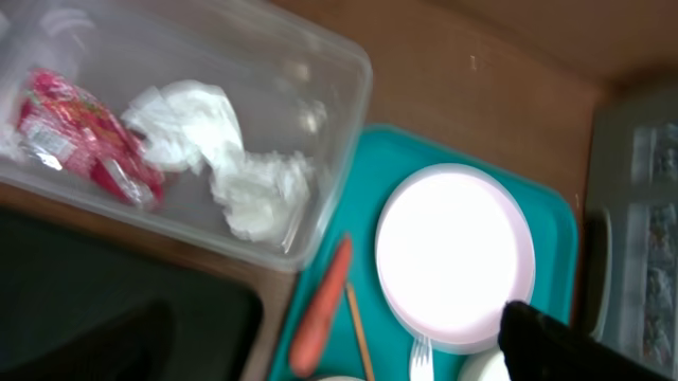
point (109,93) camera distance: 32.4 centimetres
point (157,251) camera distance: 31.3 centimetres
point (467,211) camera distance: 37.8 centimetres
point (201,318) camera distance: 31.2 centimetres
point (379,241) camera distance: 34.5 centimetres
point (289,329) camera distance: 32.3 centimetres
